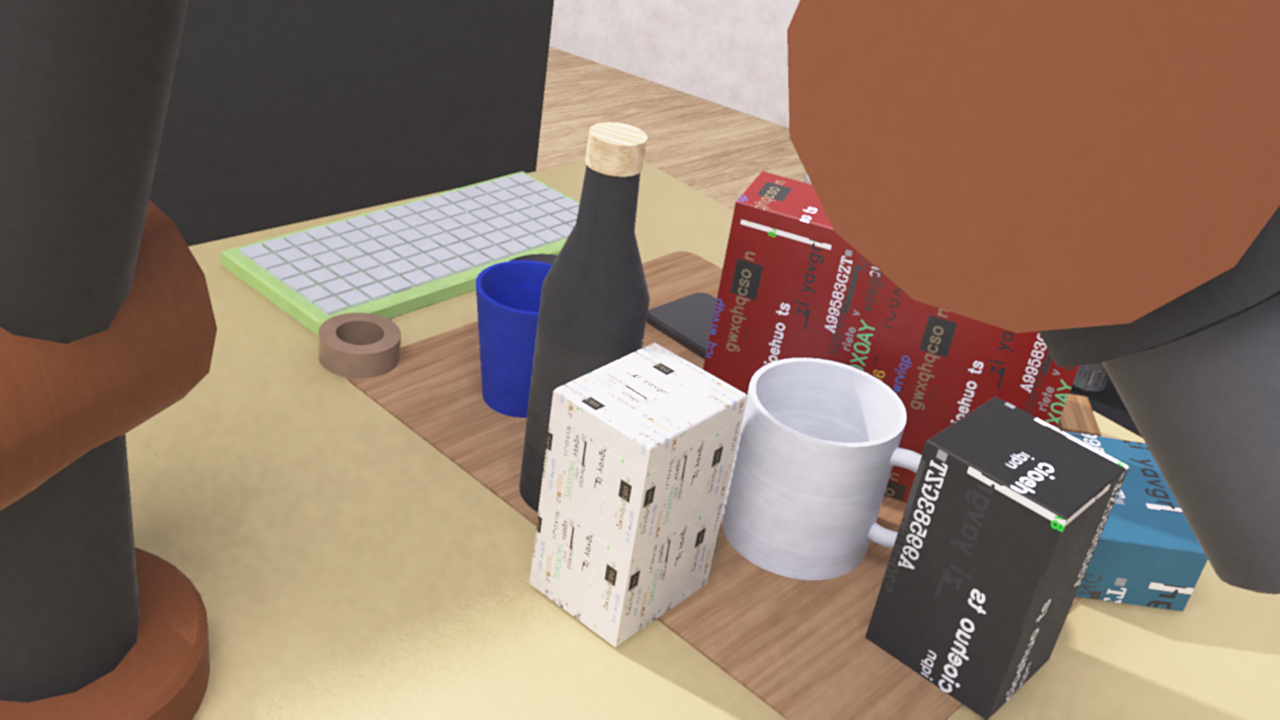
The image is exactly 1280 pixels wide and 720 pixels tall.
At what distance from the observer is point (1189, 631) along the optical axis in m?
0.75

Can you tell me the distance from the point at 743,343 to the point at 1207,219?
1.801 ft

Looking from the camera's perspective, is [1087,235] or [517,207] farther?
[517,207]

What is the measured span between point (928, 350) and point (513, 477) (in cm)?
26.1

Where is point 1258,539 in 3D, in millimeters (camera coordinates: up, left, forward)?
(-42, -145, 301)

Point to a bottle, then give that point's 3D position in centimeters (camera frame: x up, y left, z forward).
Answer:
(589, 289), at (3.7, 2.7, 68.1)

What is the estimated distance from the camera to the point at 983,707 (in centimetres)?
66.2

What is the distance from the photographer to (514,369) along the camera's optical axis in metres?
0.81

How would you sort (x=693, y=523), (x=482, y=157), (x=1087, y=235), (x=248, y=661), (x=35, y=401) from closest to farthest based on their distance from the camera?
1. (x=1087, y=235)
2. (x=35, y=401)
3. (x=248, y=661)
4. (x=693, y=523)
5. (x=482, y=157)

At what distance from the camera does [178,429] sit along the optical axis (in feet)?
2.56

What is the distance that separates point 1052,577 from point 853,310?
21.1 cm

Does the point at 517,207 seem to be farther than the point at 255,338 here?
Yes

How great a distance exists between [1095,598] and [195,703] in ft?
1.65

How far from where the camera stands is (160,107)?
1.429 feet

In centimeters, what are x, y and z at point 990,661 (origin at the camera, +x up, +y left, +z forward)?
(-15.2, -17.7, 65.0)

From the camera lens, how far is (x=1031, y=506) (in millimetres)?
606

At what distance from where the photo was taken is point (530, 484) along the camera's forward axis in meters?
0.75

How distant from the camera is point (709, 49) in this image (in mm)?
3765
